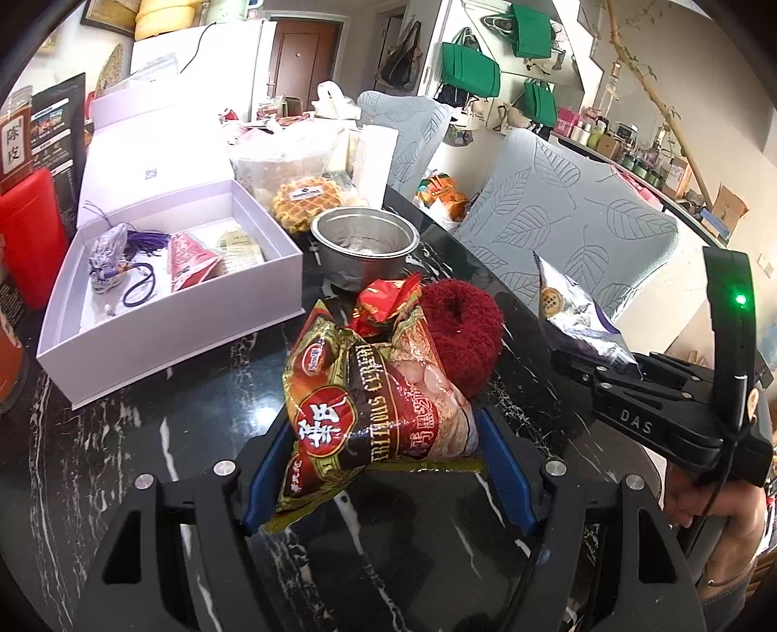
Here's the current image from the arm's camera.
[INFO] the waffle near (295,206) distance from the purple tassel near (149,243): 7.5 inches
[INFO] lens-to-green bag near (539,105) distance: 61.6 inches
